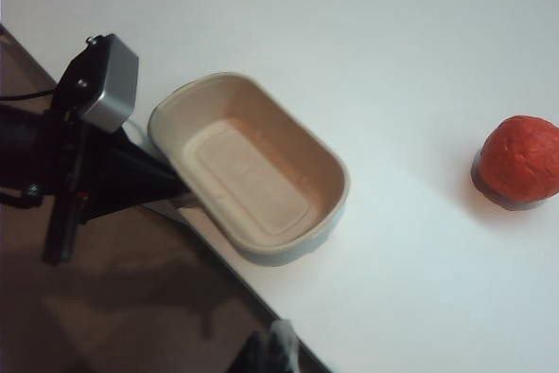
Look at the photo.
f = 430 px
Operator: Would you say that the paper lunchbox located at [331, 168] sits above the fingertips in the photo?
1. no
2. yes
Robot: 2.
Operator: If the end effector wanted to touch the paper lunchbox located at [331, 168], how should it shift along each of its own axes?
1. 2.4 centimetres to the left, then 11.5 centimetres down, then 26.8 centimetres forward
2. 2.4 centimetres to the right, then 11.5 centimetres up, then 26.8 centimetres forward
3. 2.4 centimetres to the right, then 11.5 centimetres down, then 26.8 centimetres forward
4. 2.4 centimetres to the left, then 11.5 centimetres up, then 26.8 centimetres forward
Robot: 3.
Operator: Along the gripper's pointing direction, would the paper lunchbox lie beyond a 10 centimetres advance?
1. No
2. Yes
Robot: 2.
